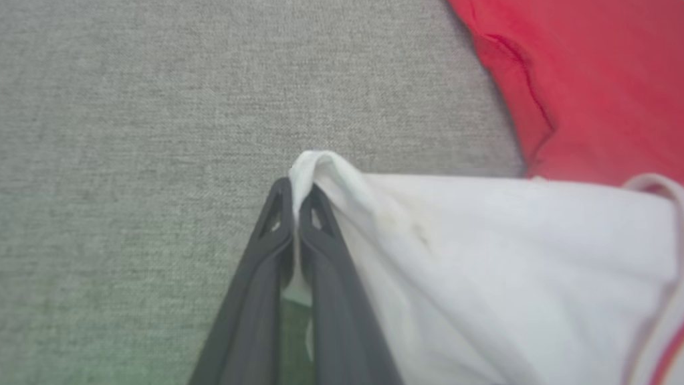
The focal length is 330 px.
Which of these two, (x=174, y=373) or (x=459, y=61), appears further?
(x=459, y=61)

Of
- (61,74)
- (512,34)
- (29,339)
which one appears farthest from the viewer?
(512,34)

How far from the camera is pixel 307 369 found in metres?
0.087

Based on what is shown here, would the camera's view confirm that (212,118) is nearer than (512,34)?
Yes

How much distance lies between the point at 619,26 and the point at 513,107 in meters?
0.080

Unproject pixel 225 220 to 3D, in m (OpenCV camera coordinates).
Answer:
(-0.035, 0.008, 0.097)

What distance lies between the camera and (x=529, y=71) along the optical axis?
5.02 inches

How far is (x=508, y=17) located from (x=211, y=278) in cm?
15.3

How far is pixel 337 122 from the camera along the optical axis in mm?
112

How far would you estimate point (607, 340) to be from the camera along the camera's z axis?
0.096 metres

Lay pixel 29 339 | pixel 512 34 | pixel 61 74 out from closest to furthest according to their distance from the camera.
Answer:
pixel 29 339 → pixel 61 74 → pixel 512 34

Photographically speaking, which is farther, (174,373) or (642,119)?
(642,119)

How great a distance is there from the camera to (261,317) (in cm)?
6.3

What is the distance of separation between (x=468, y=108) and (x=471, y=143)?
1.5 centimetres

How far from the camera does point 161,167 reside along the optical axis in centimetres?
10.0

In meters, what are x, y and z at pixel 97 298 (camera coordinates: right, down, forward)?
(-0.068, 0.030, 0.087)

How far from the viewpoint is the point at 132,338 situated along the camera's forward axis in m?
0.085

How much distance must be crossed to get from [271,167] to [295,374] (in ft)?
0.191

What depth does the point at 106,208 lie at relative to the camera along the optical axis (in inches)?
3.69

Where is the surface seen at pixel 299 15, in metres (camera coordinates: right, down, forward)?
(-0.018, -0.074, 0.129)

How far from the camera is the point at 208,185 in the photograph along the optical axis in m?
0.100

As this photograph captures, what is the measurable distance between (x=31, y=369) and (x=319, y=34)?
141 mm

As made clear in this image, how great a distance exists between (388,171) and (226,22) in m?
0.090
